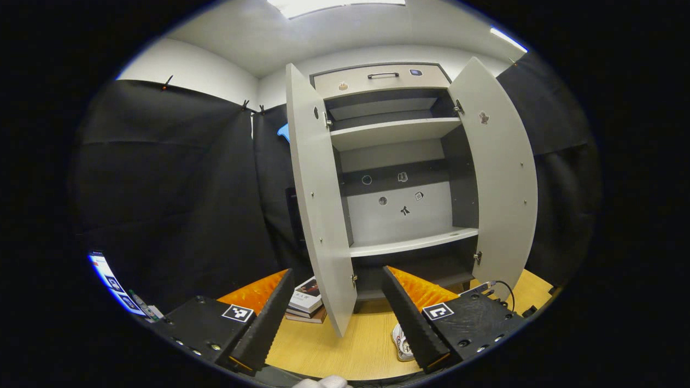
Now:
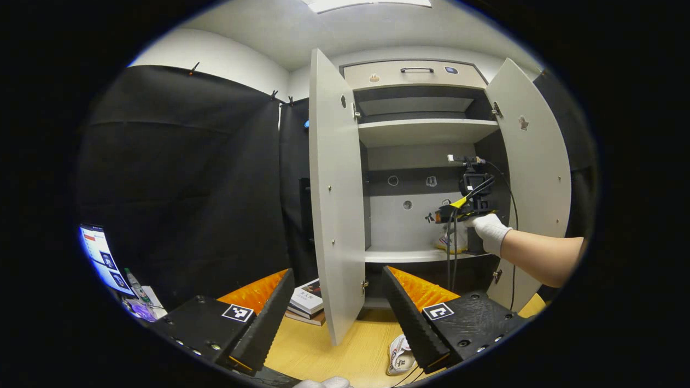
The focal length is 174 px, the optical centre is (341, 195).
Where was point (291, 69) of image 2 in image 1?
[260, 76]
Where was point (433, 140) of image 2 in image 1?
[401, 139]
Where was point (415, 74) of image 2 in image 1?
[382, 79]
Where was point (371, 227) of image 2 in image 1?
[351, 225]
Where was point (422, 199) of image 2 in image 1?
[395, 194]
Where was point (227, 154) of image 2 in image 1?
[206, 167]
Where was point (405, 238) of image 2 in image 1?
[385, 232]
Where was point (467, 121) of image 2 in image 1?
[431, 120]
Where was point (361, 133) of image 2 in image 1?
[333, 139]
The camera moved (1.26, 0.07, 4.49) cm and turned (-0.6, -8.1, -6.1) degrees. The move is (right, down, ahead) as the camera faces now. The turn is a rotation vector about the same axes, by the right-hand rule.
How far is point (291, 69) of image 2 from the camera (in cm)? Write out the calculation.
In image 1: (260, 76)
Lens distortion: too large to triangulate
Estimated depth ≈ 144.4 cm
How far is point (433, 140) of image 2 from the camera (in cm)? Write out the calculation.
In image 1: (401, 139)
Lens distortion: too large to triangulate
Estimated depth ≈ 59.6 cm
